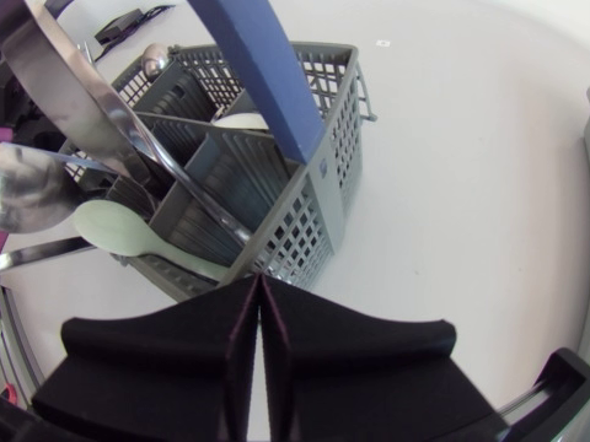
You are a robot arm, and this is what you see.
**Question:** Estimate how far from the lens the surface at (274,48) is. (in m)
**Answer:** The camera is 0.066 meters from the surface at (274,48).

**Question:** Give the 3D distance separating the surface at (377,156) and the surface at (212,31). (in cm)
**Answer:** 20.1 centimeters

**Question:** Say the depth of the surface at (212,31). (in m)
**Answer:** The depth is 0.058 meters.

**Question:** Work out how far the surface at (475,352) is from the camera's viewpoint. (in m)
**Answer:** 0.151 meters from the camera.

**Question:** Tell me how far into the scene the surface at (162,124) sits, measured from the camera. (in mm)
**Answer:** Roughly 147 millimeters from the viewpoint.

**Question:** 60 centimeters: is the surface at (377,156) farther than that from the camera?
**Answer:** no

